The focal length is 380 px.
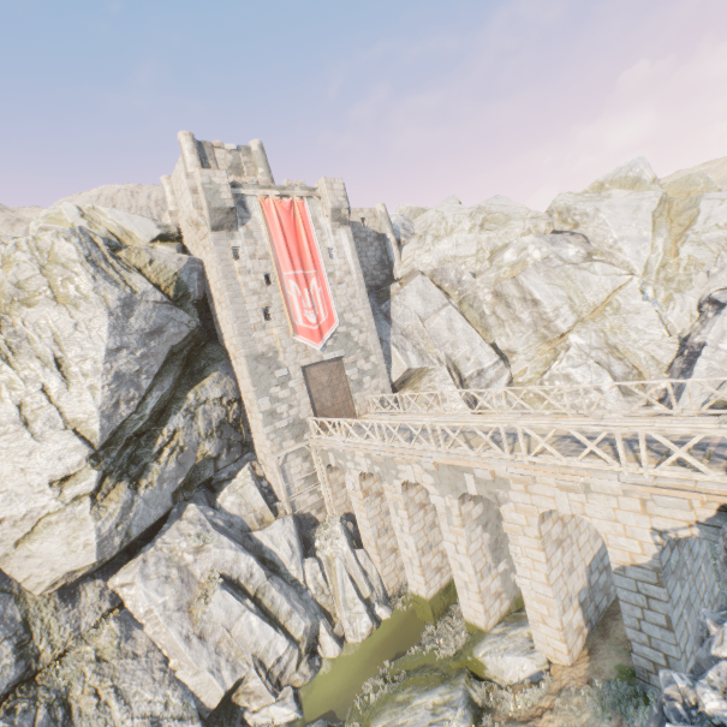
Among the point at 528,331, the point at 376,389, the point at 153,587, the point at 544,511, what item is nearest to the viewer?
the point at 544,511

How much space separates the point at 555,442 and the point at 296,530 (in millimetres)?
13201

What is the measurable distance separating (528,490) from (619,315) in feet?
61.0

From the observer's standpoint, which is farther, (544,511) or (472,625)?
(472,625)

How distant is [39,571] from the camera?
1423cm

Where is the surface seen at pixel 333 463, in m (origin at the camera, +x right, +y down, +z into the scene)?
(-1.57, 5.18, 20.15)

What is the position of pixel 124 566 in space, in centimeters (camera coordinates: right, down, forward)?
(-970, 821, 1567)

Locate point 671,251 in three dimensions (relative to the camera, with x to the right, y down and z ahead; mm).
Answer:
(20130, -7349, 25205)

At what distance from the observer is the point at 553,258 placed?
88.9ft

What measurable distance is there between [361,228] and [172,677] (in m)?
27.3

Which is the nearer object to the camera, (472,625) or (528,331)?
(472,625)

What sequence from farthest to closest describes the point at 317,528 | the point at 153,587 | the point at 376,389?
the point at 376,389 > the point at 317,528 > the point at 153,587

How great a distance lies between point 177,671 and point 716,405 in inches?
1008

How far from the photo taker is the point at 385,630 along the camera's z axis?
694 inches

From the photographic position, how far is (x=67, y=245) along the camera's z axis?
16600 mm

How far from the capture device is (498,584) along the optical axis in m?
15.1

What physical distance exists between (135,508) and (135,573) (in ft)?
8.08

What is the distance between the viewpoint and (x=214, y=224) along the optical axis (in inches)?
753

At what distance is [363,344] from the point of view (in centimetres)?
2437

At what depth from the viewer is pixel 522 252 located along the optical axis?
28355mm

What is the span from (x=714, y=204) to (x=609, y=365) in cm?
1321

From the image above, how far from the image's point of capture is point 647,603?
984 cm

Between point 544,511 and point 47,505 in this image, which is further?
point 47,505
